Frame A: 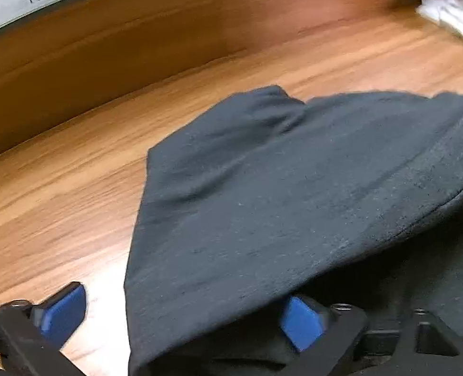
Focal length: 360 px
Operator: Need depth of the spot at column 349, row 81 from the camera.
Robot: ~35.5 cm
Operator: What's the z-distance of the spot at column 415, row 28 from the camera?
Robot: ~45.2 cm
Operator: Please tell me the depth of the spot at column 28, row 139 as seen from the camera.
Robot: ~33.2 cm
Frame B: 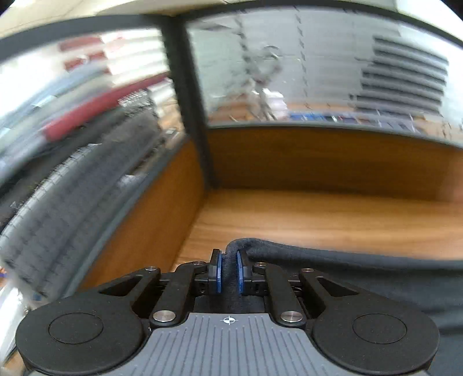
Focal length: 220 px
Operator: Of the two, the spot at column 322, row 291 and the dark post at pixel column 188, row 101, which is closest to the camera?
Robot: the spot at column 322, row 291
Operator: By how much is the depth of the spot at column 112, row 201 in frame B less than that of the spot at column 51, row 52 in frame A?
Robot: 11.2 cm
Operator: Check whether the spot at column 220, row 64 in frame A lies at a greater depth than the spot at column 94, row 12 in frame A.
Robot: yep
